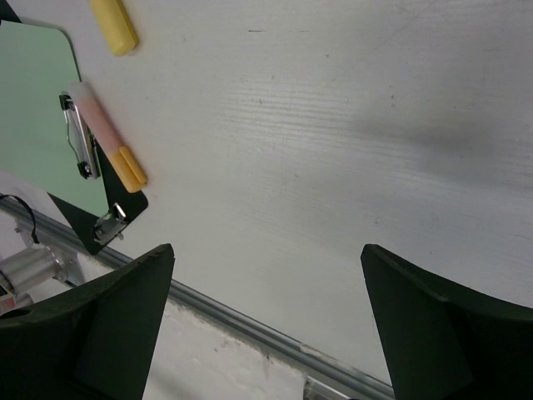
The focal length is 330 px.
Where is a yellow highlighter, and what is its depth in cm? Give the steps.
Position in the image: (128, 170)
Edge pixels: (75, 83), (140, 189)
Size in the image = sqrt((140 - 75)^2 + (189 - 83)^2) = 124 px
Real size ≈ 11.9 cm
Depth = focal length * real size / size in the image = 330 * 11.9 / 124 = 31.7 cm
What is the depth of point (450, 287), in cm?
9.2
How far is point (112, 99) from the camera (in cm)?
31.0
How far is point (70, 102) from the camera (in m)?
0.335
